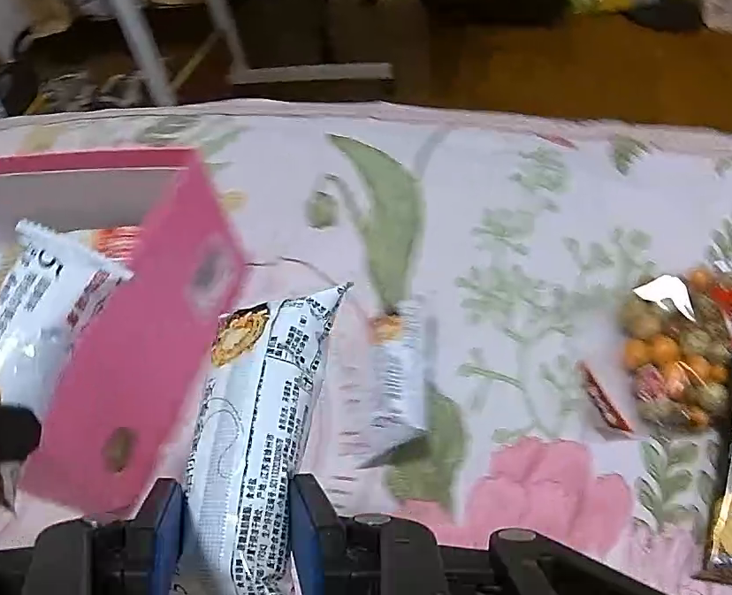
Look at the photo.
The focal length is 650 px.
(1) Between the point at (671, 177) and the point at (369, 561), which is at greater depth?
Solution: the point at (671, 177)
(2) Tell me how far into the scene the point at (204, 516) sits, measured from the camera. Give it in millimeters.
Solution: 133 millimetres
(3) Please compare the point at (357, 230) and the point at (80, 418) and say which is nearer to the camera.
Solution: the point at (80, 418)
(4) Looking at this photo, what's the depth of the point at (173, 421)? Give it in millimeters.
Solution: 382 millimetres
(5) How far away from the viewer does the point at (275, 537) sit? Give it in millimeters.
Solution: 134 millimetres
(6) How far is the point at (173, 421) away from the point at (369, 561)? Give it in millimeters.
Solution: 303 millimetres
(7) What is the distance between the point at (671, 177) and the point at (357, 230), measured point to point? Give it in millimeters.
Solution: 244 millimetres
(8) What's the distance between the point at (80, 418) and the point at (204, 516)? Give it in millimeters.
Solution: 197 millimetres
